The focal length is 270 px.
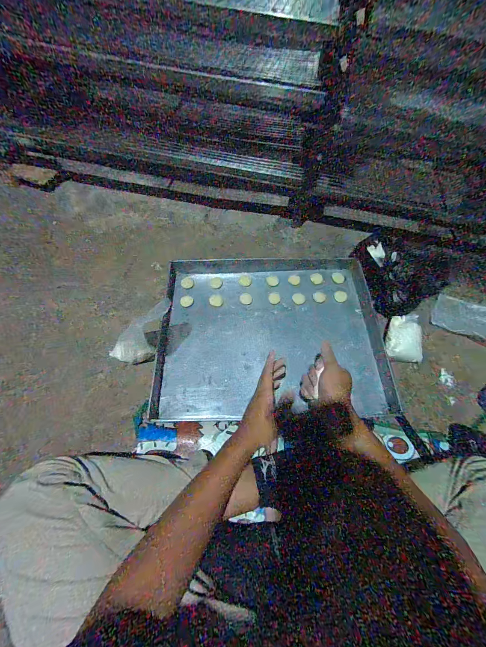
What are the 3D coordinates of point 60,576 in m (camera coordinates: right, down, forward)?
(-0.233, 0.323, 0.347)

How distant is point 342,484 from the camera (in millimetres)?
417

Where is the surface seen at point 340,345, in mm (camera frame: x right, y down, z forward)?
(239, 55, 669)

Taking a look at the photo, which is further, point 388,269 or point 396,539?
point 388,269

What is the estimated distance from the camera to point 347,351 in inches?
26.12

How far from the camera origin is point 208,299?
0.729 metres

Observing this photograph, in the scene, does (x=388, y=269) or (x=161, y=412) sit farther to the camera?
(x=388, y=269)

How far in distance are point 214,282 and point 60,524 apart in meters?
0.566

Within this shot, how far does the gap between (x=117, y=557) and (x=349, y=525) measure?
32.3 cm

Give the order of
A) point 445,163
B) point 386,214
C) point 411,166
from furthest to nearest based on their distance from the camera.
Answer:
point 386,214 > point 411,166 > point 445,163

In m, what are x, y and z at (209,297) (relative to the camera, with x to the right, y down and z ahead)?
(-0.089, -0.069, 0.730)

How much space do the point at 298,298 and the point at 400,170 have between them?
1.275 feet

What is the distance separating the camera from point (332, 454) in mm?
442

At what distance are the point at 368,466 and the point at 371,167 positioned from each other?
2.297ft

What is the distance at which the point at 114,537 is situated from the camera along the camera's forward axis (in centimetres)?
37.9

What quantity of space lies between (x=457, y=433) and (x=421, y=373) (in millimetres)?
139

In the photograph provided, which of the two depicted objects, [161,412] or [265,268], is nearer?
[161,412]

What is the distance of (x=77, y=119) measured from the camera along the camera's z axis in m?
0.703

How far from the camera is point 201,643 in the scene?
325mm

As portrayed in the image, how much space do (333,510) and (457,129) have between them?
714 millimetres

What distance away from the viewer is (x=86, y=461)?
438 millimetres

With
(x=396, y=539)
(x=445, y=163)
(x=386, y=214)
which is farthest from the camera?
(x=386, y=214)

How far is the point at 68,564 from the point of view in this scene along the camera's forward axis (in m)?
0.354
